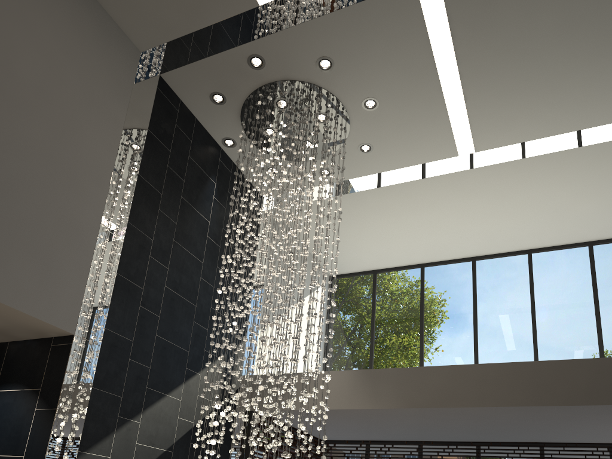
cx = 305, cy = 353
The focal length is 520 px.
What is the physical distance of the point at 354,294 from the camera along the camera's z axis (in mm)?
9492

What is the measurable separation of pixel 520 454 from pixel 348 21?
19.3 ft

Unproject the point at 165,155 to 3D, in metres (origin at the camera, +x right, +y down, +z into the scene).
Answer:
(-1.53, -2.16, 5.61)

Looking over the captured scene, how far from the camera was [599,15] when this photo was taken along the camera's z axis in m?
4.59

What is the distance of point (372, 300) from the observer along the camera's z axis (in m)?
9.30

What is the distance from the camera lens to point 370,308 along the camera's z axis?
9.26m

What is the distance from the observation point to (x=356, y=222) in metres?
8.03

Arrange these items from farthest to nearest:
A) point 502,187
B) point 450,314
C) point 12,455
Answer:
1. point 450,314
2. point 502,187
3. point 12,455

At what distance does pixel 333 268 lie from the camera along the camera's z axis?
9.53 meters

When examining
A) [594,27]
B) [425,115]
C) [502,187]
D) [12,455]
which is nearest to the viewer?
[12,455]

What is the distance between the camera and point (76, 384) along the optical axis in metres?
4.37

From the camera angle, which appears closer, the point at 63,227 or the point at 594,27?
the point at 63,227

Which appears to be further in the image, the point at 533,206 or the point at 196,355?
the point at 533,206

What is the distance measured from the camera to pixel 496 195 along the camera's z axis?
7.12 meters

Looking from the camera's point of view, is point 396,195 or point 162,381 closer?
point 162,381

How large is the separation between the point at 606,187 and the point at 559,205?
599 millimetres

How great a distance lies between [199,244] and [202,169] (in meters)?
0.95

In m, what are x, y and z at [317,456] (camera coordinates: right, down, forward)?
(0.20, 1.74, 8.69)

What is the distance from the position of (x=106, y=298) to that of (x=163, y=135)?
209 centimetres

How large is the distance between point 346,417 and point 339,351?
103 inches

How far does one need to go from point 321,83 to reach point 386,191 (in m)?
2.04

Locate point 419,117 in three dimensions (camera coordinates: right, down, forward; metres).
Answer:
(1.30, -2.70, 5.89)

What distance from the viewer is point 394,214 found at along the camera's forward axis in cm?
775
